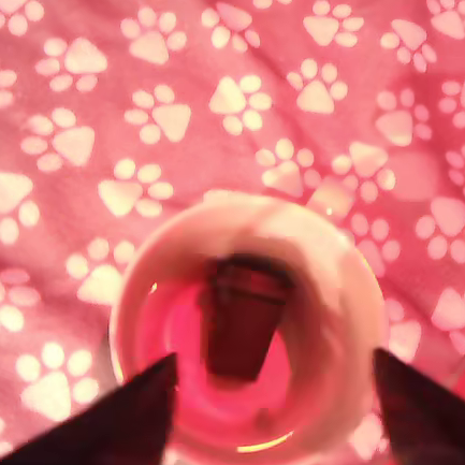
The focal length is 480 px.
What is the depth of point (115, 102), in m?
0.239
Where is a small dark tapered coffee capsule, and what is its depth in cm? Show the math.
Pixel: (243, 318)
Endpoints: (213, 375), (260, 257)
Size in pixels = √((260 − 213)² + (375 − 257)²) = 127 px
Actual size ≈ 5.2 cm
Depth = focal length × actual size / size in pixels = 480 × 5.2 / 127 = 19.7 cm
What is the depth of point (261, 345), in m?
0.192
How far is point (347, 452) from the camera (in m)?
0.212
